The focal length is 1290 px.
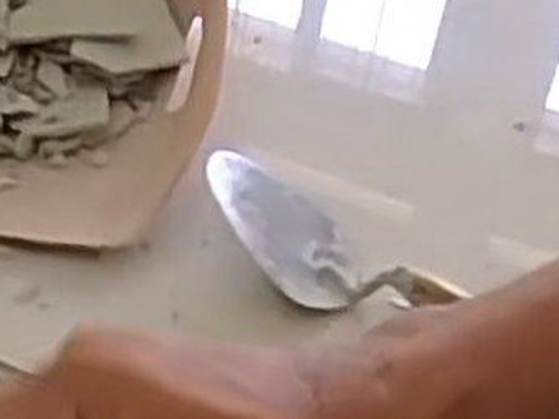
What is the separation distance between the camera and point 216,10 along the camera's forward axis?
3.279 feet

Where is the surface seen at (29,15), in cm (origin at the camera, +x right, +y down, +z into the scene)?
(-20.1, -15.5, 101.5)

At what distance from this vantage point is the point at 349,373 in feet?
1.192

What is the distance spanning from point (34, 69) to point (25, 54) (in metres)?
0.014

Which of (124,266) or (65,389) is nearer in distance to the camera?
(65,389)

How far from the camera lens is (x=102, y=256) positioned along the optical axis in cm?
90.8

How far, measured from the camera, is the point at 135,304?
88.9 cm

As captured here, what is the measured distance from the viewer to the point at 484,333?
36.6 centimetres

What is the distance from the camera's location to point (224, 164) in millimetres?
924

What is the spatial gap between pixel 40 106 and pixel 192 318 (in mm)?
222

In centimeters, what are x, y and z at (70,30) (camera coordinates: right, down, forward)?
(-16.7, -14.3, 101.7)

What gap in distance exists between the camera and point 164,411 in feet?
1.101

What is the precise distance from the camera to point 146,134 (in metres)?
0.998

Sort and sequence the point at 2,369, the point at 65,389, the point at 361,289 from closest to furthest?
1. the point at 65,389
2. the point at 2,369
3. the point at 361,289

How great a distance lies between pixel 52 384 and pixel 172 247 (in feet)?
1.955

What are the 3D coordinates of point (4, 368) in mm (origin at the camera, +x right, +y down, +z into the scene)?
(-178, 103, 830)

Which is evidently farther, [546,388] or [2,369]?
[2,369]

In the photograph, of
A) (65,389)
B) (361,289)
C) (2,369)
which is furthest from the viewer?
(361,289)

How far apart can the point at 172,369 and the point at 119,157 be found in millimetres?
655

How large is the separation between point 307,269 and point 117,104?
22.7cm

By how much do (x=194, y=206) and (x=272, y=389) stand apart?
60.5cm

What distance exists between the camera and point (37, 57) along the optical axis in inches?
39.83

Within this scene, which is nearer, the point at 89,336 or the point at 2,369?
the point at 89,336
